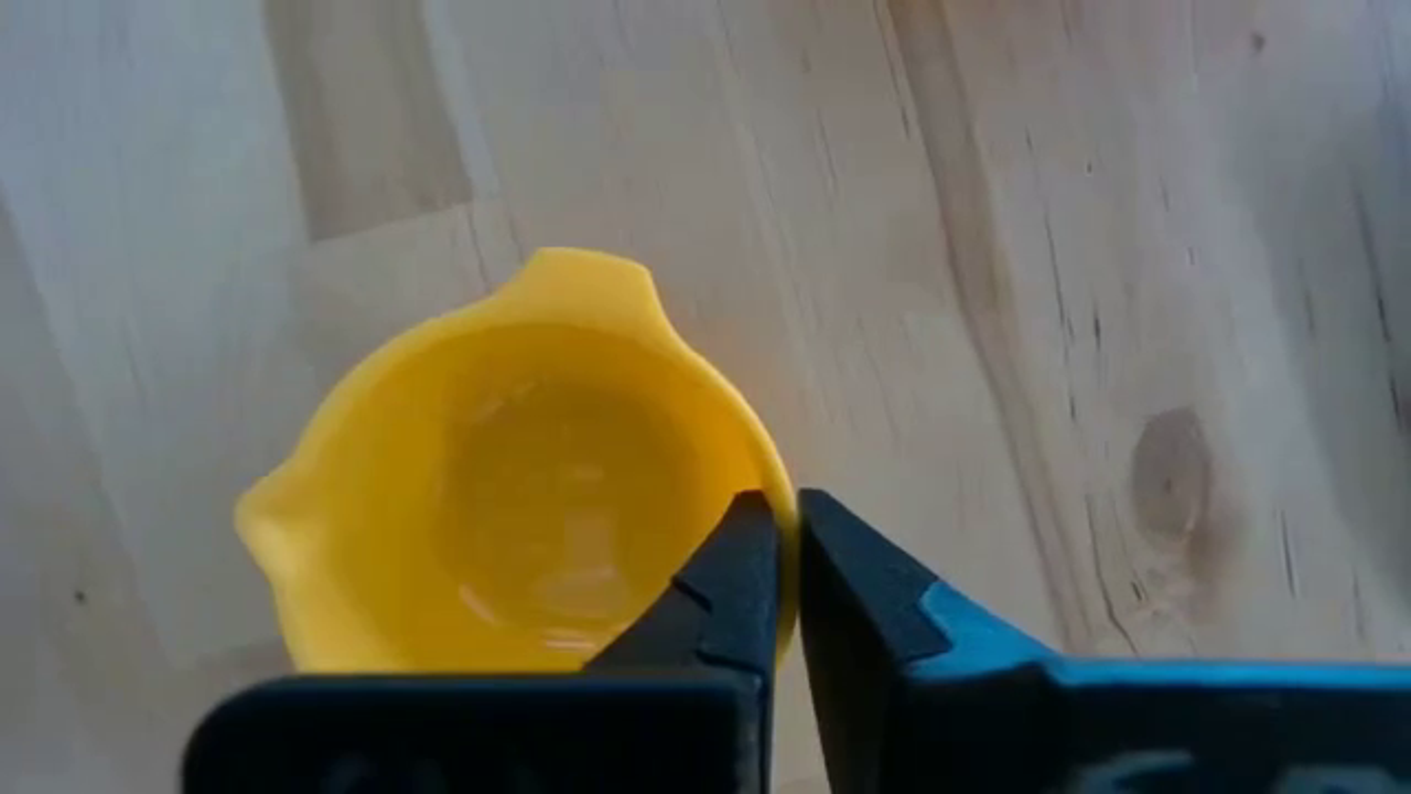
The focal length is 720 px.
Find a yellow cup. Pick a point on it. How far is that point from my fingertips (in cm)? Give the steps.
Where the fingertips would meet: at (788, 522), depth ≈ 10.9 cm
Yellow cup: at (481, 514), depth ≈ 12.7 cm
Ahead = object depth − fingertip depth = 12.7 − 10.9 = 1.8 cm
Right of the fingertips ≈ -5.3 cm
Down from the fingertips ≈ 0.2 cm
Total distance = √(ahead² + right² + down²) = √(1.8² + (-5.3)² + 0.2²) = 5.6 cm
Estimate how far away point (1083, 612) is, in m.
0.141
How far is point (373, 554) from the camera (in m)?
0.111
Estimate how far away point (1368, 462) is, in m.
0.141
